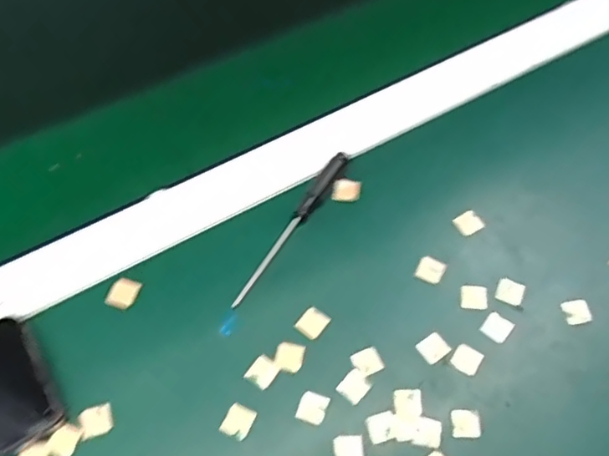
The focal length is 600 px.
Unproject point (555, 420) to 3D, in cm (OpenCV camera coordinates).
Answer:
(15.3, 11.8, 36.1)

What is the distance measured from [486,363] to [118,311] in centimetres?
23.7

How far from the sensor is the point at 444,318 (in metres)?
0.39

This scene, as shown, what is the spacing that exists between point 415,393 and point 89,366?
20.1 centimetres

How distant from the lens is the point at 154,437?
358mm

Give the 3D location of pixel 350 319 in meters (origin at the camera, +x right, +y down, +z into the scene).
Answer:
(0.030, 0.060, 0.391)

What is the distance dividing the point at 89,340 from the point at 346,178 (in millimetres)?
203

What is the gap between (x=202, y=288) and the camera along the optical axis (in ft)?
1.32

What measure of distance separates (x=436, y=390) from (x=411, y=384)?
0.050 ft

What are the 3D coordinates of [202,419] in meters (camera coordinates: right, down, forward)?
(-0.060, 0.114, 0.362)

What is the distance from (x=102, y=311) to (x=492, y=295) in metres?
0.25

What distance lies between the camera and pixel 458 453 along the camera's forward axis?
35.3 centimetres

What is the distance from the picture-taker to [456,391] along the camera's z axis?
1.212 feet

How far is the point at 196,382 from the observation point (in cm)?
37.3

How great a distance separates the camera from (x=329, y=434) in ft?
1.17

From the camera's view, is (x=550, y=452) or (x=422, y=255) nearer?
(x=550, y=452)

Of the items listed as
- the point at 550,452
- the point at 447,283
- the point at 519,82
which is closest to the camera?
the point at 550,452

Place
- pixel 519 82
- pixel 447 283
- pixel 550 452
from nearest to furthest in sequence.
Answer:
pixel 550 452
pixel 447 283
pixel 519 82

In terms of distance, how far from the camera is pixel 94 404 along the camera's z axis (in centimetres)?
36.5

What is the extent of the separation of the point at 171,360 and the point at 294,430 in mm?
88

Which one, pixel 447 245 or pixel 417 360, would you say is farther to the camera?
pixel 447 245

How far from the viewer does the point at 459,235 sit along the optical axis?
1.371 ft
